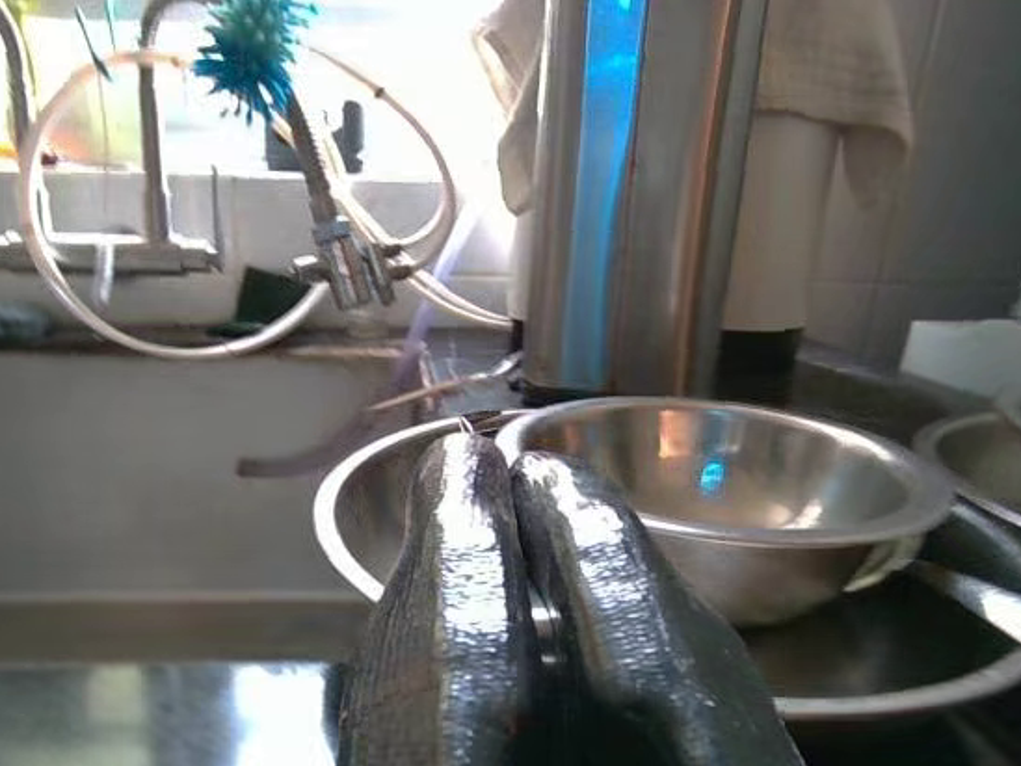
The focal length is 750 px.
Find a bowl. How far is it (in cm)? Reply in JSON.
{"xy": [782, 512], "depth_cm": 23.4}
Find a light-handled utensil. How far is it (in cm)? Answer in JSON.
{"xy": [995, 605], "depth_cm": 16.6}
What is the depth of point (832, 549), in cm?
17.8
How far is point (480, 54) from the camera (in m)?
0.508
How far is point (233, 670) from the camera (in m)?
0.184
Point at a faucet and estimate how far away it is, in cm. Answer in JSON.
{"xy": [648, 77], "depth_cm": 36.7}
